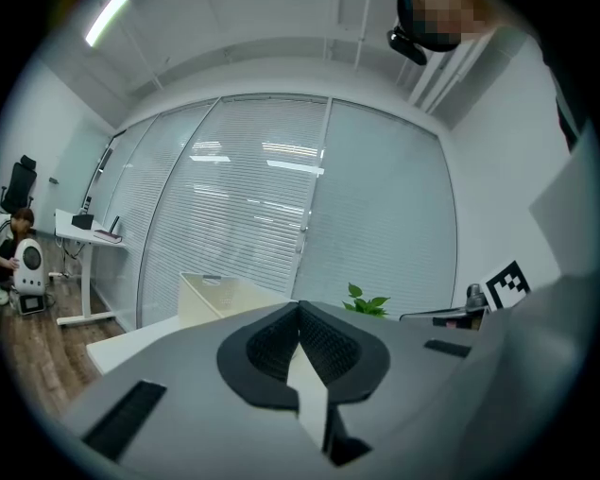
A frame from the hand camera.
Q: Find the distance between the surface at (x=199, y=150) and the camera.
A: 84.0 centimeters.
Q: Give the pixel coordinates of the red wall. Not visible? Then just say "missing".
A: missing
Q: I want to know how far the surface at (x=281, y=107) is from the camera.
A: 90.2 centimeters.
